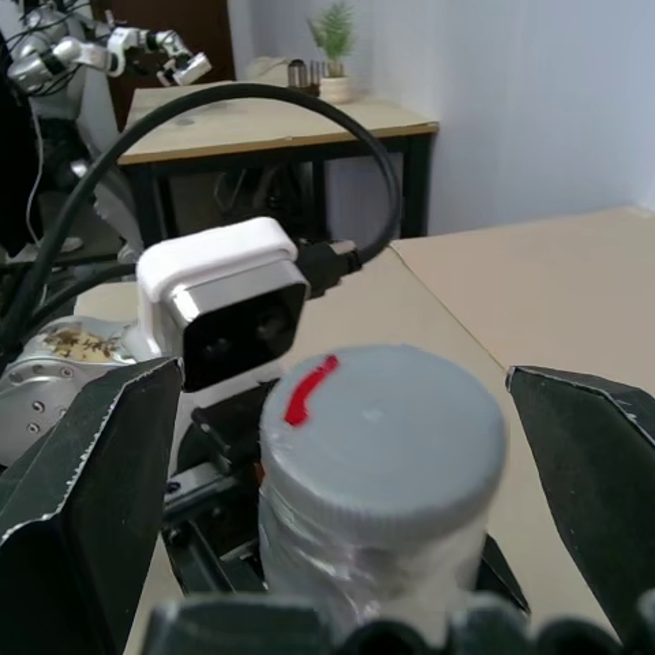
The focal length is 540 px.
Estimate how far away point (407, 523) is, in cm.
8.5
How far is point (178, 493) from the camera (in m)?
0.165
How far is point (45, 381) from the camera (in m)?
0.229
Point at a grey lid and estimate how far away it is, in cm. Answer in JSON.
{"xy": [393, 460], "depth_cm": 8.9}
